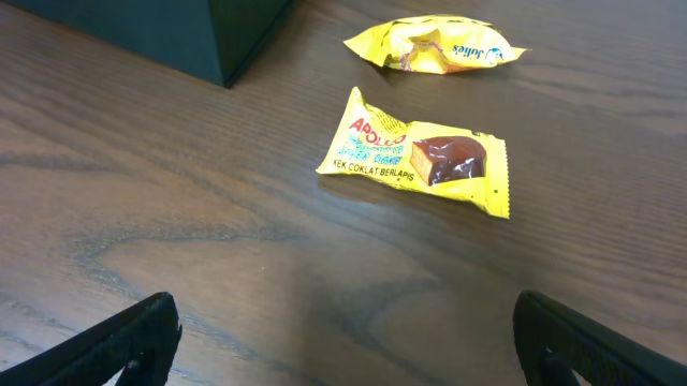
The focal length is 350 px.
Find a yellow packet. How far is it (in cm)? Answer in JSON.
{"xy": [444, 161], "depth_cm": 19.5}
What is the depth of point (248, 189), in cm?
19.8
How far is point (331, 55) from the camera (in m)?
0.26
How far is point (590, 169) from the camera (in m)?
0.24
